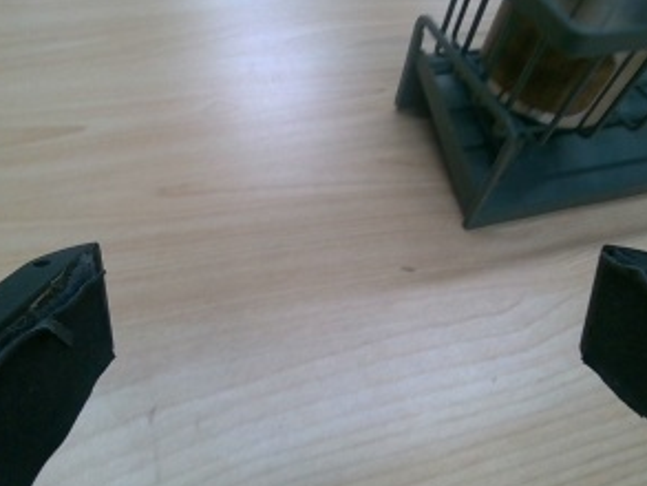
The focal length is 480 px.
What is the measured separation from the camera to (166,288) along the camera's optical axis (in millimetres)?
204

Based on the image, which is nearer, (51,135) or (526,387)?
(526,387)

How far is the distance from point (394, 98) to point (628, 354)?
241mm

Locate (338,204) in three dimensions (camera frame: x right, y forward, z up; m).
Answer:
(0.007, 0.243, 0.019)

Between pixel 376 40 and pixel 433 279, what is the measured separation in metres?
0.19

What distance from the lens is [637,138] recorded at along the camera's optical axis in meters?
0.27

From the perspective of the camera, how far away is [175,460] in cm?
16.6

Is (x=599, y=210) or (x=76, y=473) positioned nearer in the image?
(x=76, y=473)

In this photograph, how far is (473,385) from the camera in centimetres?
19.6

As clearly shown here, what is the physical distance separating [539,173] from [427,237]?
6.6cm

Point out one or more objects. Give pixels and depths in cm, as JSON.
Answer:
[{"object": "basket", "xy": [588, 162], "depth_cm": 25.3}, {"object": "cup", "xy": [546, 62], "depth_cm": 20.3}]

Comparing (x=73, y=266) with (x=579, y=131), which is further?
(x=579, y=131)

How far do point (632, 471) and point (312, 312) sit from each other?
0.14m

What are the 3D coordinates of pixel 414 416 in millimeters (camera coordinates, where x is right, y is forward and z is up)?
(35, 186, -67)

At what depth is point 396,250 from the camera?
23.0 cm

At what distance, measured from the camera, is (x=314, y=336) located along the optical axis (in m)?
0.20

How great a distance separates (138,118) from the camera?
0.26 m

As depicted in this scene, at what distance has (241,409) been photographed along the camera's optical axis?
7.05 inches
